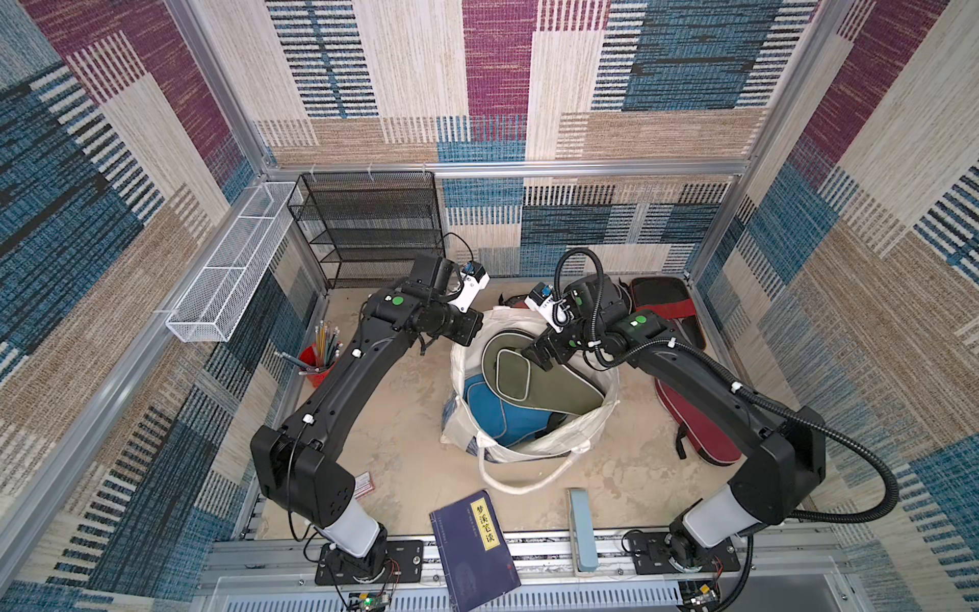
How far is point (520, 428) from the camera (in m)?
0.886
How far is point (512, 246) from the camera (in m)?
1.178
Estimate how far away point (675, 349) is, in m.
0.535
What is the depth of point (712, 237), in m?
1.127
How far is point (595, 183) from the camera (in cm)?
102.1
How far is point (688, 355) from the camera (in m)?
0.526
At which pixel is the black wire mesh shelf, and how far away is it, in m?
(345, 211), 1.075 m
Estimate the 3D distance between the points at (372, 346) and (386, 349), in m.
0.018
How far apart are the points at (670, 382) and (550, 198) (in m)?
0.671
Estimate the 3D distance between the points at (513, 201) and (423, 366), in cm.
51.3
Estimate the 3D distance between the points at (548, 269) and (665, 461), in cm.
65.1
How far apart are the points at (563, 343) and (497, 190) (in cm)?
51.4
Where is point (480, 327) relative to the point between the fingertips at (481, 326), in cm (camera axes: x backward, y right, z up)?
1.2, -0.1, -0.1
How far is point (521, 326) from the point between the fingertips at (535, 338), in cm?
5.3
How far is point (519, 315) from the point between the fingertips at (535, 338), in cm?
5.9
